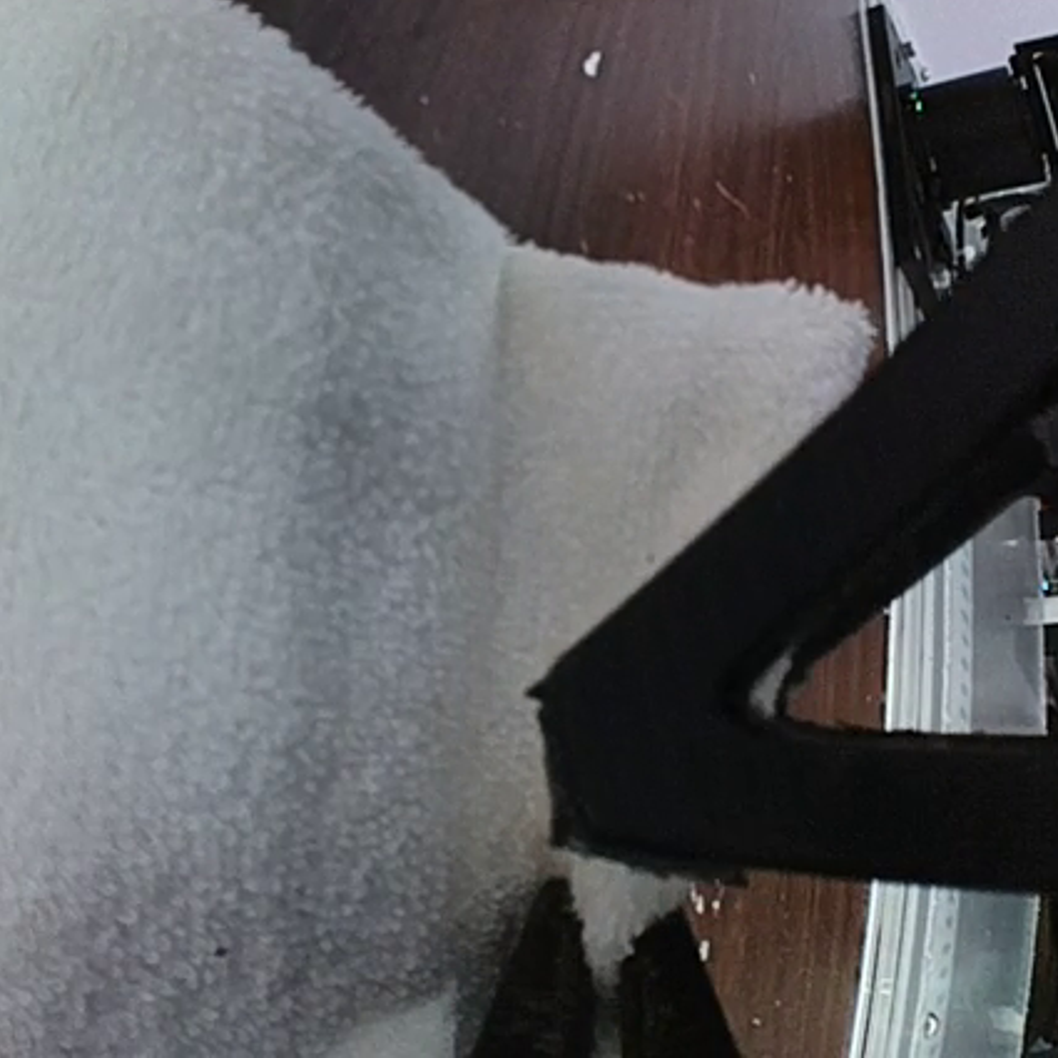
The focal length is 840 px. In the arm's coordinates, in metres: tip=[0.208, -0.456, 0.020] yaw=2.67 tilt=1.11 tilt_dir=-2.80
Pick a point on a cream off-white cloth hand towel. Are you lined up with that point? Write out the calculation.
Cream off-white cloth hand towel: pixel (212, 474)
Going straight down, the gripper lands at: (556, 911)
Gap right in the picture ≈ -0.053 m
Gap up in the picture ≈ 0.045 m
Picture right, in the arm's axes = (cos(yaw), sin(yaw)) = (cos(2.67), sin(2.67)) = (-0.891, 0.454)
Picture up, in the arm's axes = (-sin(yaw), cos(yaw)) = (-0.454, -0.891)
Move = gap right * picture right + gap up * picture up = -0.053 * (-0.891, 0.454) + 0.045 * (-0.454, -0.891) = (0.027, -0.064) m
Goal = tip + move = (0.208, -0.456) + (0.027, -0.064) = (0.235, -0.520) m
Length of the move = sqrt(0.027^2 + (-0.064)^2) = 0.069 m
Lined up (within 0.02 m)? 0.069 >= 0.02, so no
